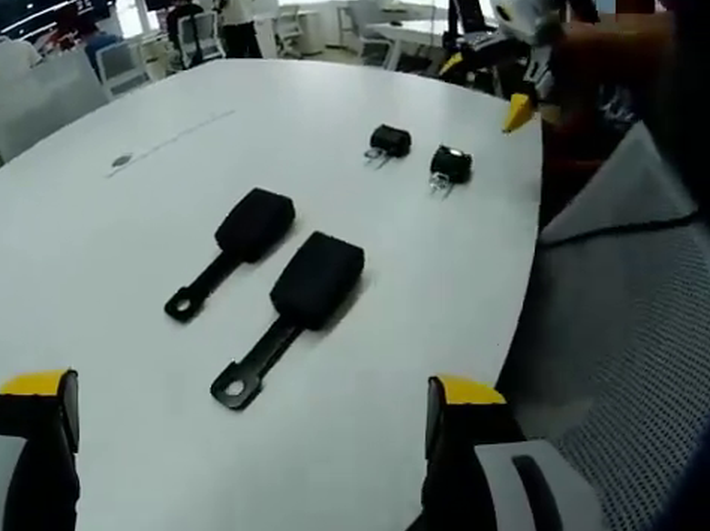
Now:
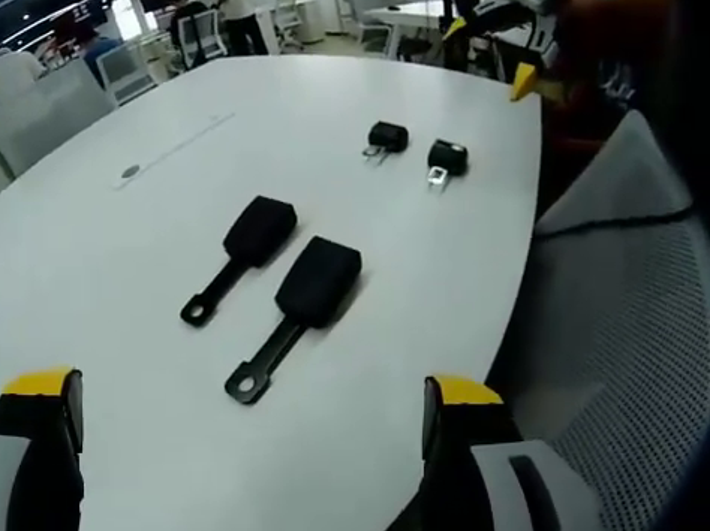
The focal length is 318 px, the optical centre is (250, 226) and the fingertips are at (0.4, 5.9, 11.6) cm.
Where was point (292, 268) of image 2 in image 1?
[290, 264]
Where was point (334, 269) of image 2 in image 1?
[335, 267]
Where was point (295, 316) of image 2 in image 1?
[292, 315]
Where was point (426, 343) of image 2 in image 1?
[428, 349]
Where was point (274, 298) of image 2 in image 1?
[269, 294]
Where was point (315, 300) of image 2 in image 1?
[314, 298]
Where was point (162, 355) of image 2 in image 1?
[145, 352]
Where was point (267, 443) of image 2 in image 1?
[256, 452]
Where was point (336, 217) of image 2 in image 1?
[336, 215]
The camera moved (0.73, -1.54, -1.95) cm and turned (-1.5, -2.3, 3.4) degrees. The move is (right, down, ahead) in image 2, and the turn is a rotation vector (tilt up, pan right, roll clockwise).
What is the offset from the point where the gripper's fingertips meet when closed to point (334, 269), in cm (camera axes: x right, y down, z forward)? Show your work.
In image 1: (335, 267)
Lens distortion: small
With the camera's turn undone = (335, 267) rotated by (1.5, 2.3, -3.4) degrees = (351, 253)
Disparity in x = 351 - 334 = 17 px
Pixels from centre = 351 - 250 = 101 px
Depth = (focal length × move right - pixels from centre × move ahead) / disparity = (318 × 0.73 - 101 × (-1.95)) / 17 = (232.14 - (-196.95)) / 17 = 429.09 / 17 = 25.2 cm
Right of the camera ≈ 6.9 cm
Down from the camera ≈ 3.6 cm
From the fingertips = (right, down, depth) - fingertips = (6.9, 3.6, 25.2) - (0.4, 5.9, 11.6) = (6.5, -2.3, 13.6) cm
Between the fingers? no
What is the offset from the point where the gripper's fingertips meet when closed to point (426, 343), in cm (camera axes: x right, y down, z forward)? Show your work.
In image 1: (428, 349)
Lens distortion: too large to triangulate
Depth ≈ 21.1 cm
Right of the camera ≈ 13.8 cm
Down from the camera ≈ 9.2 cm
From the fingertips = (right, down, depth) - fingertips = (13.8, 9.2, 21.1) - (0.4, 5.9, 11.6) = (13.4, 3.3, 9.5) cm
Between the fingers? no
